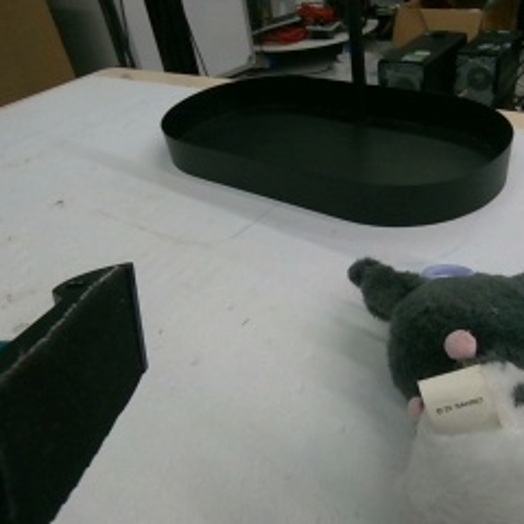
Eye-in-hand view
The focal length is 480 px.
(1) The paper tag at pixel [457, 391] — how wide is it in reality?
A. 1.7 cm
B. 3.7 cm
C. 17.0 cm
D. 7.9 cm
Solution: A. 1.7 cm
